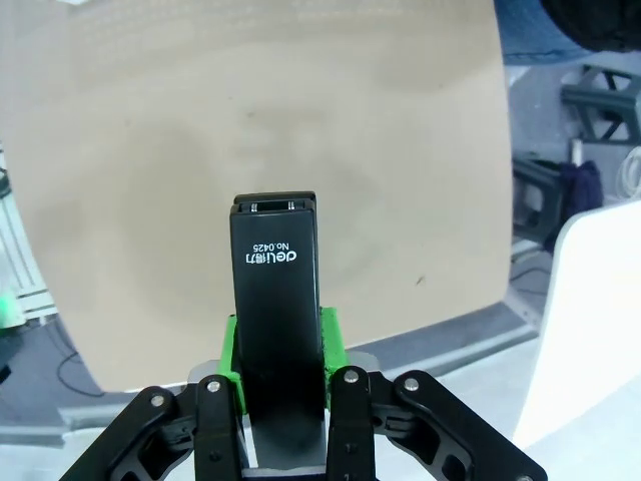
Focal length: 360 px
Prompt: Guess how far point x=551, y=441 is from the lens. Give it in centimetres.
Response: 108.1 centimetres

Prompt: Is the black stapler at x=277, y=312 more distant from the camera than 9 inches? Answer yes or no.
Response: no

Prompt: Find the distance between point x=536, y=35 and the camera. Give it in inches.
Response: 15.5 inches

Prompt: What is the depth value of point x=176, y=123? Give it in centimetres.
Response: 32.3 centimetres

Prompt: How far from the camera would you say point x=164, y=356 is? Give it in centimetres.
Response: 41.1 centimetres

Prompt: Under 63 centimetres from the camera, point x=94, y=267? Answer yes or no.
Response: yes

